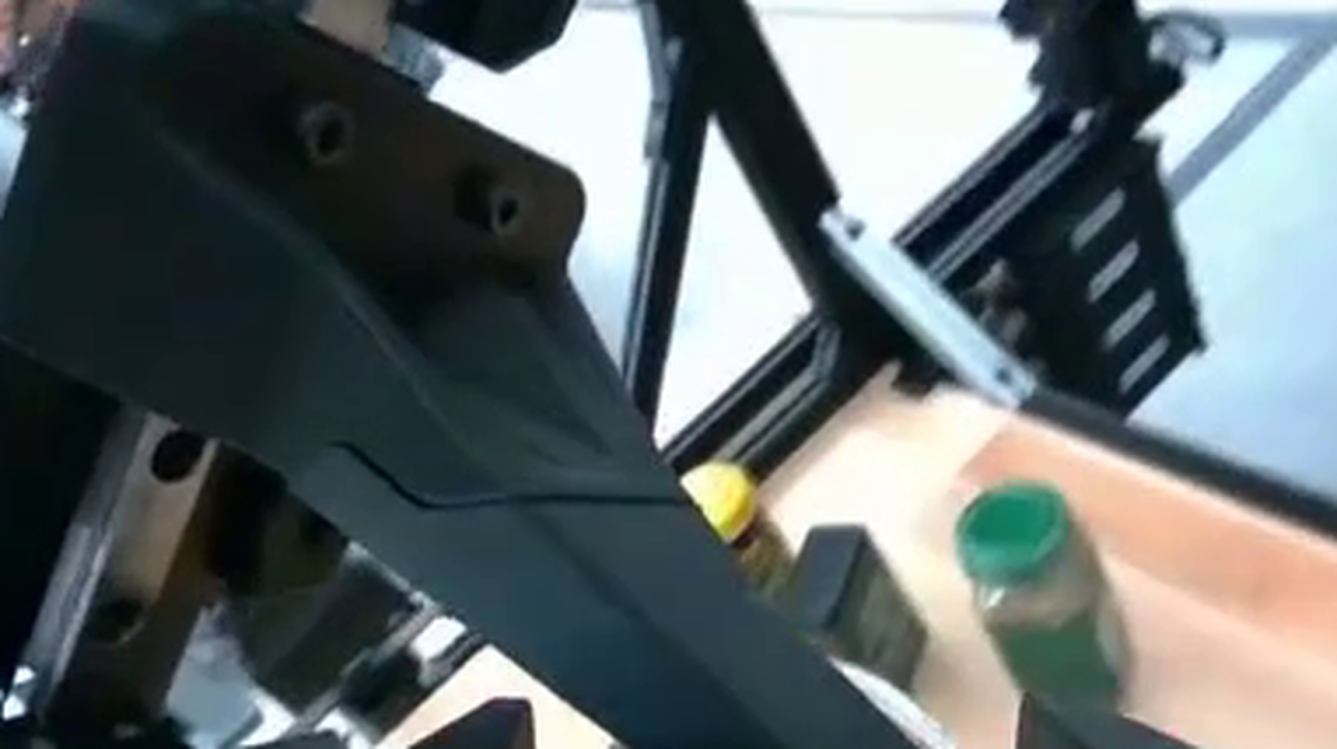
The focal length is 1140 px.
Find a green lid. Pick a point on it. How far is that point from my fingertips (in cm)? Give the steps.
Where the fingertips would meet: at (787, 744), depth ≈ 11.0 cm
Green lid: at (1013, 523), depth ≈ 43.1 cm
Ahead = object depth − fingertip depth = 43.1 − 11.0 = 32.1 cm
Right of the fingertips ≈ 11.6 cm
Down from the fingertips ≈ -2.8 cm
Straight-line distance = √(ahead² + right² + down²) = √(32.1² + 11.6² + (-2.8)²) = 34.2 cm
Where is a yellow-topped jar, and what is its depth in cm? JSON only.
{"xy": [764, 540], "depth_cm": 54.2}
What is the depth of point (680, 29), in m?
0.565
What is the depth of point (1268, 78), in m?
2.008
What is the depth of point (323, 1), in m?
0.111
